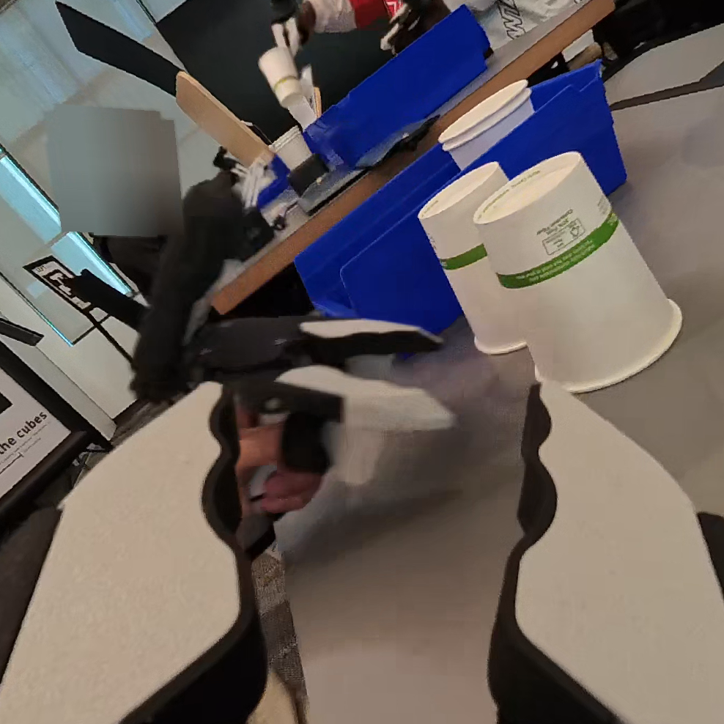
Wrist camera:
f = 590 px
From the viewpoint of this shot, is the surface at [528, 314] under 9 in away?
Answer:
Nope
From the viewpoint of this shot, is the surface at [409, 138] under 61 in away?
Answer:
Yep
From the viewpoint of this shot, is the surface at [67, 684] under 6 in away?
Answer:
Yep
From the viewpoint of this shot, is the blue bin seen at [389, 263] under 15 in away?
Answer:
Nope
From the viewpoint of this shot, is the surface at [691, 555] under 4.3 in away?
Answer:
Yep
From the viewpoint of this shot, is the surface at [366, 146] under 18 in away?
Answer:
Nope
